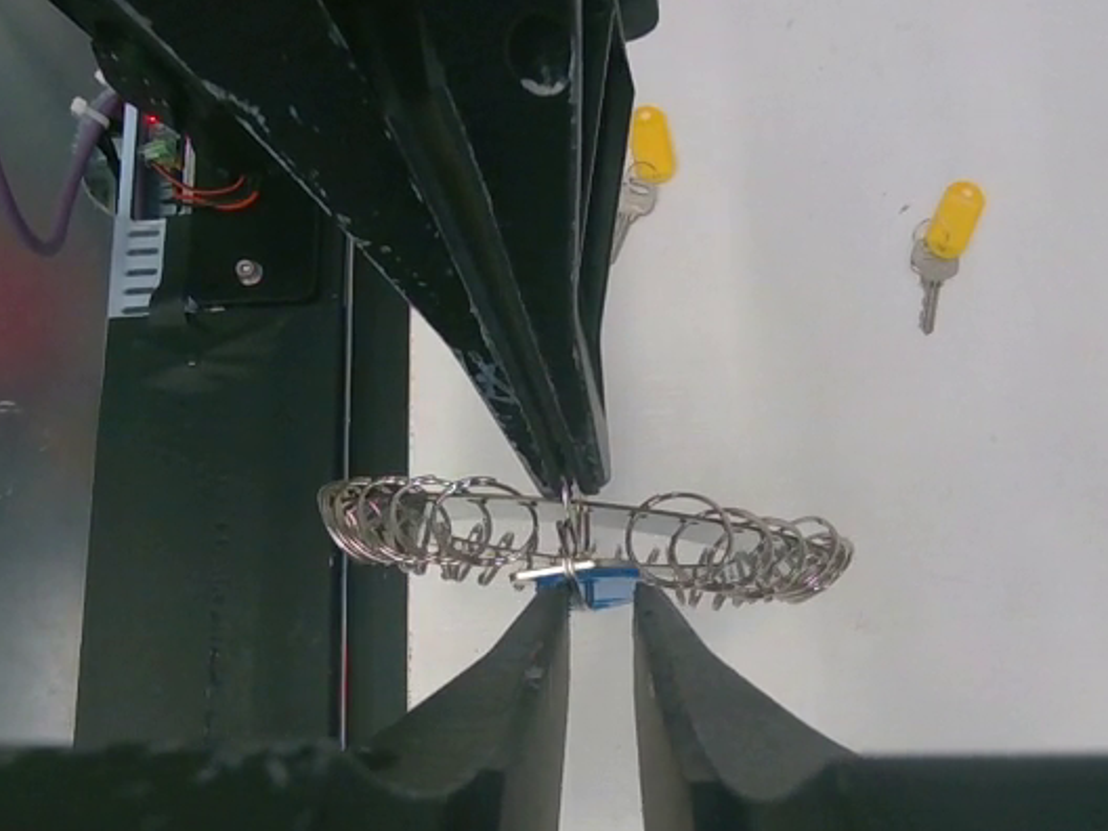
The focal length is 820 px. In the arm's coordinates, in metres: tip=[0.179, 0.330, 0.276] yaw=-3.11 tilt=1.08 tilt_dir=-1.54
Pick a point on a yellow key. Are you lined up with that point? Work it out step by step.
Yellow key: pixel (653, 145)
Going straight down, the gripper lands at: (601, 615)
Gap right in the image ≈ 0.026 m
Gap up in the image ≈ 0.270 m
Image right, in the arm's axes = (cos(yaw), sin(yaw)) = (cos(-3.11), sin(-3.11)) = (-1.000, -0.032)
Image up, in the arm's axes = (-sin(yaw), cos(yaw)) = (0.032, -1.000)
Move = gap right × image right + gap up × image up = 0.026 × (-1.000, -0.032) + 0.270 × (0.032, -1.000) = (-0.017, -0.271) m
New position = tip + move = (0.179, 0.330) + (-0.017, -0.271) = (0.162, 0.059) m
Length of the move = √((-0.017)² + (-0.271)²) = 0.272 m
Lined up (within 0.02 m)? 0.272 ≥ 0.02, so no
